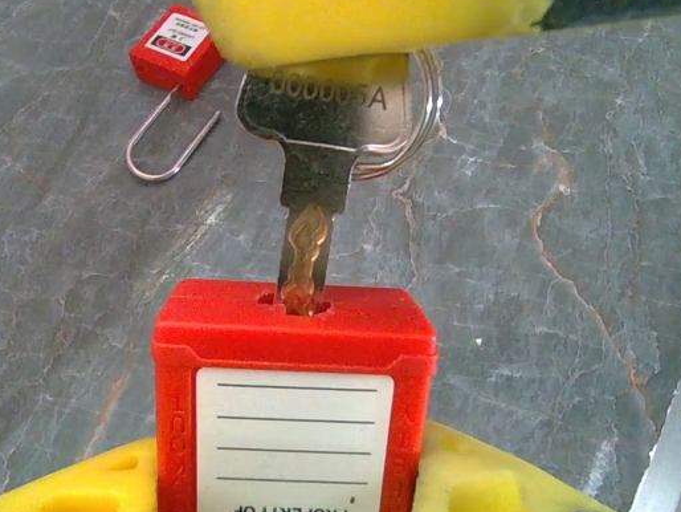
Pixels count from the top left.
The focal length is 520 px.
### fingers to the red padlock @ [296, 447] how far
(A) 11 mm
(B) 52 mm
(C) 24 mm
C

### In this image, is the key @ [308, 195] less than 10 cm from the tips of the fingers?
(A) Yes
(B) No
A

